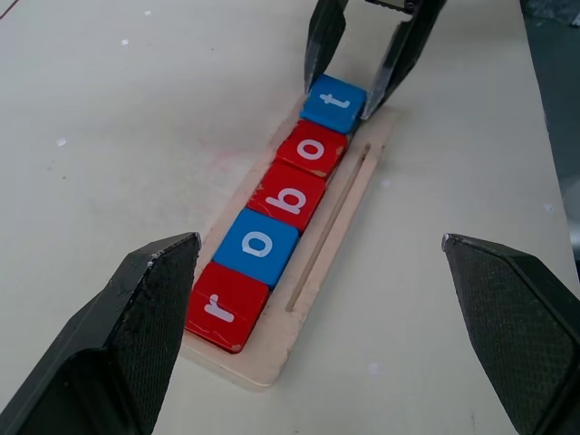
### How far from the camera would you say the blue block at (256, 248) is? Tell me briefly.
The camera is 6.5 inches from the blue block at (256, 248).

### Determine whether the blue block at (256, 248) is narrower than 0.55 inches.
No

